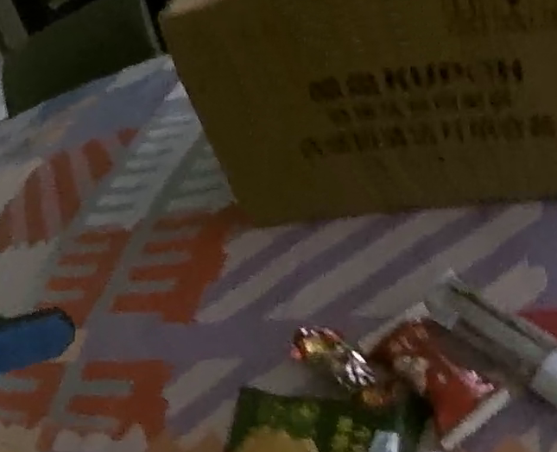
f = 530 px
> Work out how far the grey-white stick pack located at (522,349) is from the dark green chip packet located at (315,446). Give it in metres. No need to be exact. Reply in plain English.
The Euclidean distance from the grey-white stick pack located at (522,349) to the dark green chip packet located at (315,446) measures 0.10 m.
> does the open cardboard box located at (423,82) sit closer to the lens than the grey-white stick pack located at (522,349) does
no
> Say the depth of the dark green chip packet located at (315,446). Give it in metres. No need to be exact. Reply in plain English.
From where the picture was taken, the dark green chip packet located at (315,446) is about 0.20 m away.
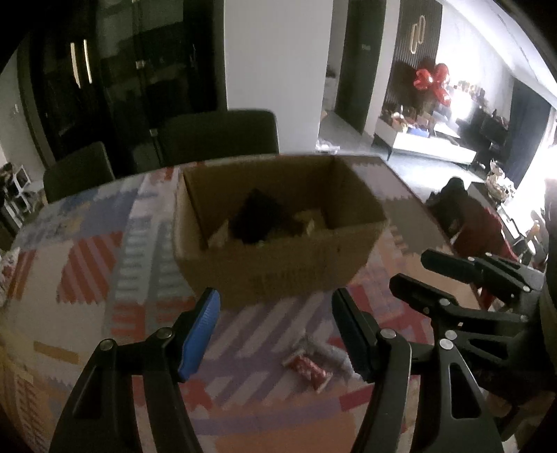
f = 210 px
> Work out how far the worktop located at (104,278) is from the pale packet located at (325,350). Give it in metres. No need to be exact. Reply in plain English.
The Euclidean distance from the worktop located at (104,278) to the pale packet located at (325,350) measures 0.41 m.
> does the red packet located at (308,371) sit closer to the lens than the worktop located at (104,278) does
yes
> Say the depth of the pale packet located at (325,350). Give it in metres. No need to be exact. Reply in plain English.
From where the picture was taken, the pale packet located at (325,350) is about 0.25 m away.
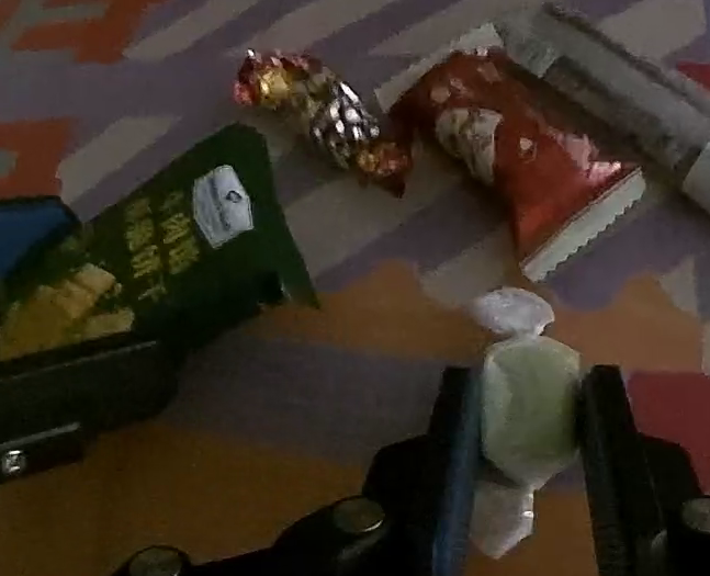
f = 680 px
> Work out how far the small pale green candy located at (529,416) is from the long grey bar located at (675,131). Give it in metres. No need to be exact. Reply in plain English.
The Euclidean distance from the small pale green candy located at (529,416) to the long grey bar located at (675,131) measures 0.07 m.
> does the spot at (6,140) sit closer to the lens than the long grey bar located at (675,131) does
no
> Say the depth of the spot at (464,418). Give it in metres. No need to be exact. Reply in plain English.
From where the picture was taken, the spot at (464,418) is about 0.10 m away.
